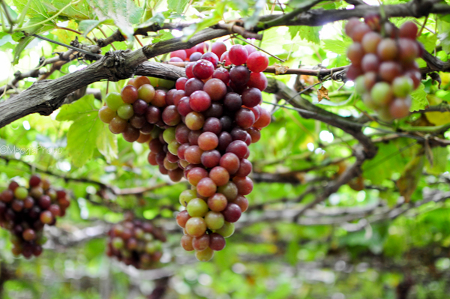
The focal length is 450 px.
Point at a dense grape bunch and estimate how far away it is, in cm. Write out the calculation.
Pixel: (200, 135)
Edge pixels: (197, 45), (206, 259)
Apparent size = √((206 − 197)² + (259 − 45)²) = 214 px
Physical size ≈ 18.9 cm
Distance from the camera = focal length × physical size / apparent size = 450 × 18.9 / 214 = 39.7 cm
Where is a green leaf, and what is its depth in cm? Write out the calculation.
Pixel: (82, 129)
Edge pixels: (81, 165), (82, 97)
Apparent size = √((82 − 81)² + (165 − 97)²) = 68 px
Physical size ≈ 8.0 cm
Distance from the camera = focal length × physical size / apparent size = 450 × 8.0 / 68 = 52.9 cm
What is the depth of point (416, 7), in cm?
31.9
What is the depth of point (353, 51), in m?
0.312
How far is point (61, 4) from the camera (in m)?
0.447
